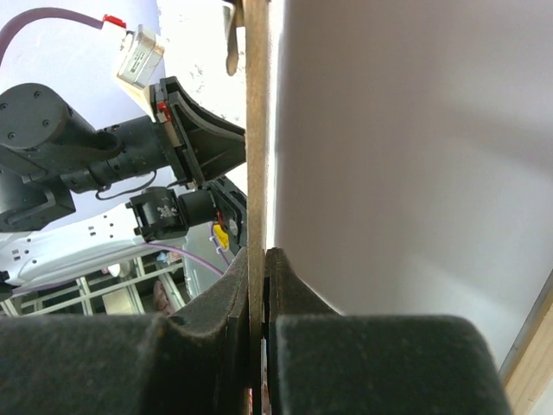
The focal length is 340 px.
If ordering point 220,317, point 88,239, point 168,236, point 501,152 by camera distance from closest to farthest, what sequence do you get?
point 220,317 → point 501,152 → point 88,239 → point 168,236

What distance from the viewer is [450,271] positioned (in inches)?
9.71

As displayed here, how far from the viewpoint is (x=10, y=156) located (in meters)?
0.27

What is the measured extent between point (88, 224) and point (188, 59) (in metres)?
0.32

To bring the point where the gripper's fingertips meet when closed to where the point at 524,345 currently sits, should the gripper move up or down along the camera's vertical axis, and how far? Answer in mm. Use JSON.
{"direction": "down", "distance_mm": 67}

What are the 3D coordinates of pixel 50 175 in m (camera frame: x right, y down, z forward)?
(-0.213, -0.031, 0.314)

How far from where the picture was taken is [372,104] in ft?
0.87

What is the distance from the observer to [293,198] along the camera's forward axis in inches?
16.06

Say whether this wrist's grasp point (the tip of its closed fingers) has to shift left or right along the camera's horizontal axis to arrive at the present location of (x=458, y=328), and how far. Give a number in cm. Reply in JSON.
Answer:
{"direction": "right", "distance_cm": 2.4}

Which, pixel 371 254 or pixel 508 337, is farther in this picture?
pixel 371 254

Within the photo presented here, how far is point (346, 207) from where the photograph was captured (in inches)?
12.93

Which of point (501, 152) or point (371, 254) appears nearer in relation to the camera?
point (501, 152)

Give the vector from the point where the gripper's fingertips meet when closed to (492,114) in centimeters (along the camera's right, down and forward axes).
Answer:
(12.9, -7.4, 4.4)

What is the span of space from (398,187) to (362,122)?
0.06m

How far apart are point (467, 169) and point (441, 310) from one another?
4.54 inches

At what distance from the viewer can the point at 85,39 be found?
0.65 meters

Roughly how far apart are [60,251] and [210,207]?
0.794ft

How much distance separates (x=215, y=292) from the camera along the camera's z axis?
0.303 feet

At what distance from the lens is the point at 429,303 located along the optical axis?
27.2 centimetres

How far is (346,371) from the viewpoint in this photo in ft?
0.10

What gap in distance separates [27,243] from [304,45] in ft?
1.57

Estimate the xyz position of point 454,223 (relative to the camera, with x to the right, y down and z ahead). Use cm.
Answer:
(12.2, 1.0, 23.3)

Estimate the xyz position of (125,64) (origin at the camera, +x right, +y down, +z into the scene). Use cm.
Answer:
(-13.0, -12.3, 28.5)

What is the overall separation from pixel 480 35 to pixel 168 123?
0.860 ft

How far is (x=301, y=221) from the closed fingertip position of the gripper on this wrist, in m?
0.26

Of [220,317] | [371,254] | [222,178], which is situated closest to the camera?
[220,317]

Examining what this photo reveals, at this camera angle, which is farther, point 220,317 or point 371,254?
point 371,254
